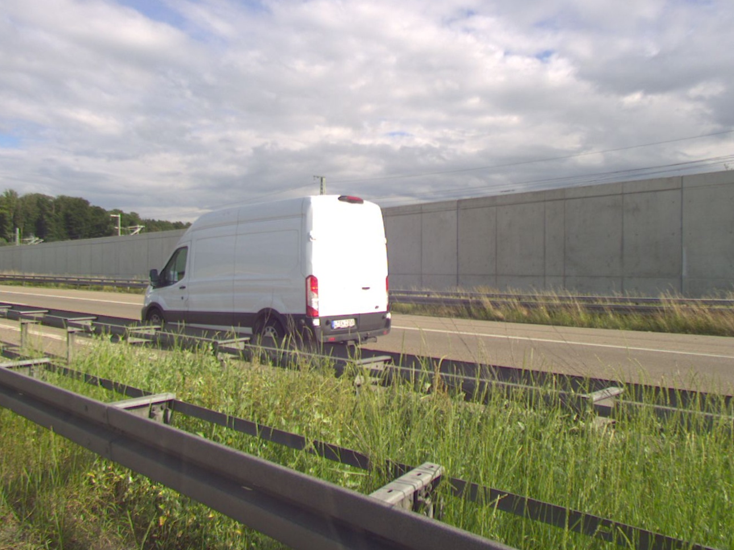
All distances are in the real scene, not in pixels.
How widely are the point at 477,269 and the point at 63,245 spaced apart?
59.1m

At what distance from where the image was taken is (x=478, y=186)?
7.45 metres

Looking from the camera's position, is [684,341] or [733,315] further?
[733,315]

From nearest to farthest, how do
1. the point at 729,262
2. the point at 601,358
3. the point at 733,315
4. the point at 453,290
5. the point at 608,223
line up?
1. the point at 453,290
2. the point at 601,358
3. the point at 733,315
4. the point at 729,262
5. the point at 608,223

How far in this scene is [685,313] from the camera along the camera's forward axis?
16277mm

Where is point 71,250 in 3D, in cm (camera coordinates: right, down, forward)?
(-2927, -239, 5600)

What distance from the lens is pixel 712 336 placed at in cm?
1503

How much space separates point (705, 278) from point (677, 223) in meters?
2.25

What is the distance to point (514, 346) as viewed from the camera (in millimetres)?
7891

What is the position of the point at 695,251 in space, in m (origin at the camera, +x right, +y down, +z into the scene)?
(12.38, -0.85, 21.45)

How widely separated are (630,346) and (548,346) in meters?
1.72

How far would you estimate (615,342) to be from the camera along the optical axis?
513 inches

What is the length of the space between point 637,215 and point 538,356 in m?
15.0

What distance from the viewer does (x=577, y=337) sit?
1420cm

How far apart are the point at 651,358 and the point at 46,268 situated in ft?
205

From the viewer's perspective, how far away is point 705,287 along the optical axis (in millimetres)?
21233

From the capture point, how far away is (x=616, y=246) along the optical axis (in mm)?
23313

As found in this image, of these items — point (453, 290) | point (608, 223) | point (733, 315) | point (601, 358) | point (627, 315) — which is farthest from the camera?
point (608, 223)

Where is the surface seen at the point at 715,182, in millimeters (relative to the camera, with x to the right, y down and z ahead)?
(12898, -3341, 21012)

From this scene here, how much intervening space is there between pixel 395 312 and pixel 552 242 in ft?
61.9

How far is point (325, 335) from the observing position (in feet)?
27.9

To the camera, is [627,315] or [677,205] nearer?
[627,315]

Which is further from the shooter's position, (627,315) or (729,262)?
(729,262)
